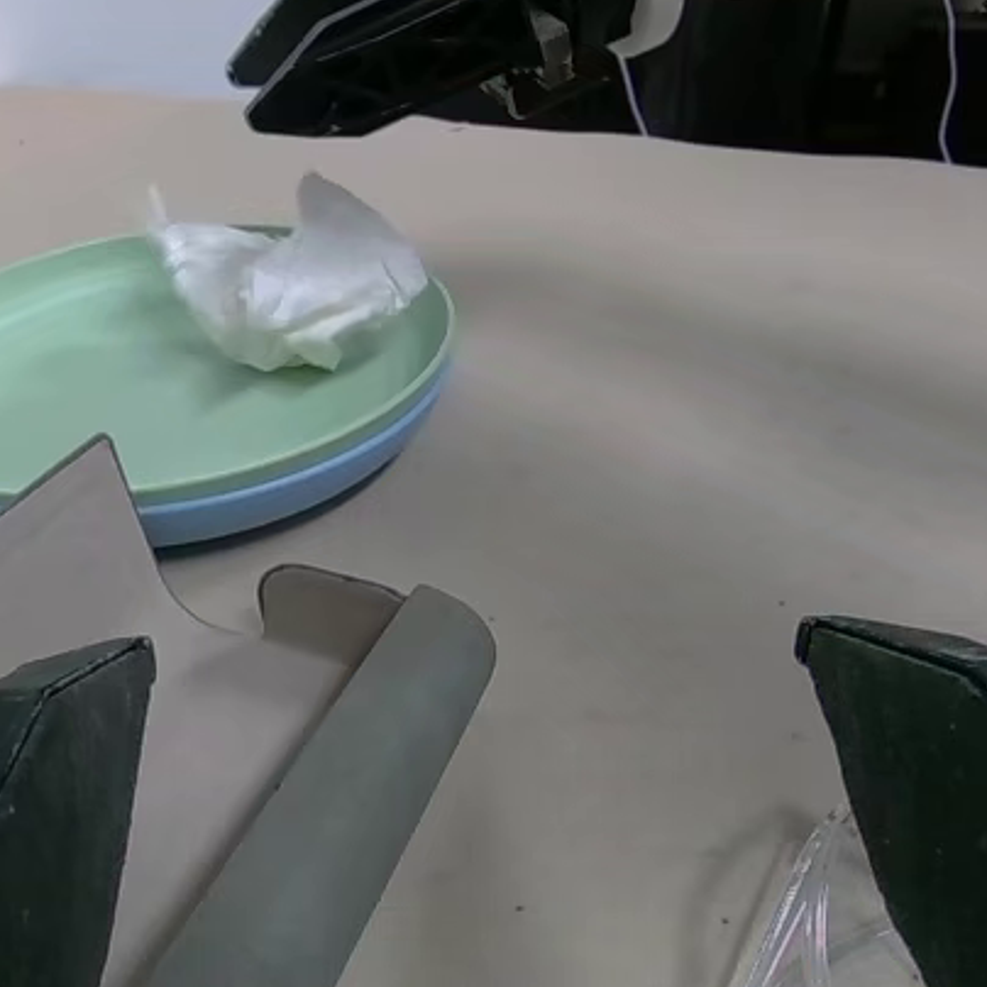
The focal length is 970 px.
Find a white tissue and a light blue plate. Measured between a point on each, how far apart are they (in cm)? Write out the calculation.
White tissue: at (279, 299), depth ≈ 31.5 cm
Light blue plate: at (177, 524), depth ≈ 24.0 cm
Difference in the image plane ≈ 7.8 cm
Depth difference = 31.5 − 24.0 = 7.5 cm
Distance = √(difference in the image plane² + depth difference²) = √(7.8² + 7.5²) = 10.8 cm
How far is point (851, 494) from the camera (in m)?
0.273
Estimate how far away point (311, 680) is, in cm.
22.0
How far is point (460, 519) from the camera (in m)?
0.267
